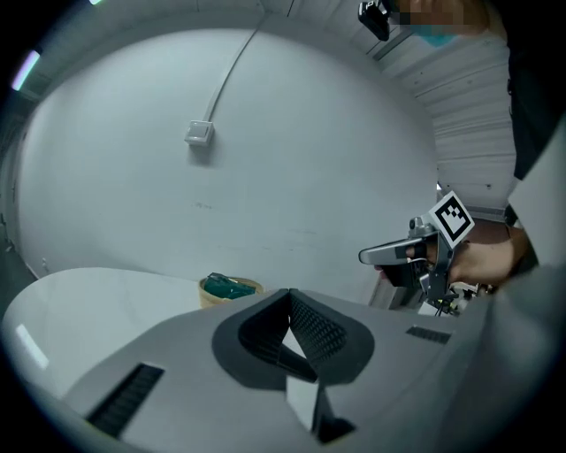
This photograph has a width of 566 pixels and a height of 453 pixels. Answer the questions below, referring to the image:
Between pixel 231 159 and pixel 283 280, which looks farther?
pixel 283 280

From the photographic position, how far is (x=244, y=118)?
44.6 cm

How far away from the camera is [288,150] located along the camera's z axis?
51.2cm

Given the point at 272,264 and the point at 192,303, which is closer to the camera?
the point at 192,303

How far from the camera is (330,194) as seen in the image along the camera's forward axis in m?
0.586

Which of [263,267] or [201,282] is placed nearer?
[201,282]

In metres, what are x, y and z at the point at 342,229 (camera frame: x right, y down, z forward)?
(0.285, 0.023, 0.630)

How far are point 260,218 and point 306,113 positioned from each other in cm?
52.4

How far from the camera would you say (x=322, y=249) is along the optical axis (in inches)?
24.20

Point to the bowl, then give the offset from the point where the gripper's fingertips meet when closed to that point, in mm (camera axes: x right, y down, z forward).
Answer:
(210, 300), offset (-228, 169, 222)

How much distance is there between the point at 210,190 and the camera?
0.458 metres

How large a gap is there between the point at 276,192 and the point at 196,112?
1.585ft

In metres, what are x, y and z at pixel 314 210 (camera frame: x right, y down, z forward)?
(0.129, -0.065, 0.576)

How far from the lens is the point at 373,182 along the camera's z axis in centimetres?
64.7

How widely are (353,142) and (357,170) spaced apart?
5.79 inches

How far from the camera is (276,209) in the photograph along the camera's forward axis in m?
0.534

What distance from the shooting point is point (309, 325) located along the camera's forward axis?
7.6 cm

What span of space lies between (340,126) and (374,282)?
97.2cm
